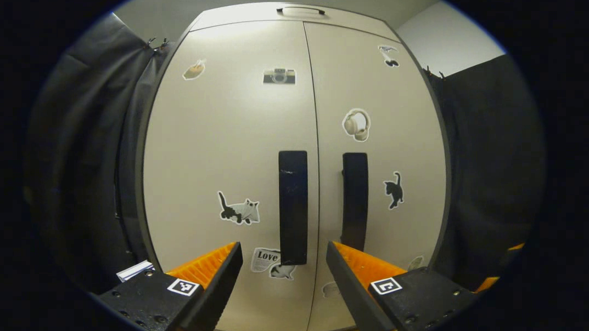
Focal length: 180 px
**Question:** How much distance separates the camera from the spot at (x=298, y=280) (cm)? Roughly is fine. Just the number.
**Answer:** 19

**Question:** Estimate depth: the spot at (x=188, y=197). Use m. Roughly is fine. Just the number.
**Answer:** 0.18

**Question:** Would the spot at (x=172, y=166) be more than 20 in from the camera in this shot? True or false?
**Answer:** false

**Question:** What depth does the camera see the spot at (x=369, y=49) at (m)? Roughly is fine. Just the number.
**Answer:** 0.24

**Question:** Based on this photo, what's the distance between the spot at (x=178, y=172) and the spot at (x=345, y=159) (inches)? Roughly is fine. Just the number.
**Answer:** 8

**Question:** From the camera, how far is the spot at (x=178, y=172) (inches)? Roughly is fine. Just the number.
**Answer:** 7

